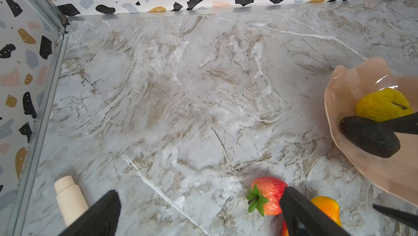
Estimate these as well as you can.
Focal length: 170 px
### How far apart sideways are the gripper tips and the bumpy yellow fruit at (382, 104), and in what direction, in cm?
About 32.9 cm right, I think.

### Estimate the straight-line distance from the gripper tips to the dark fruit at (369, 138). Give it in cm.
The dark fruit at (369, 138) is 36.5 cm away.

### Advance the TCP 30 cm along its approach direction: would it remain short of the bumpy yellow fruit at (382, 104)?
no

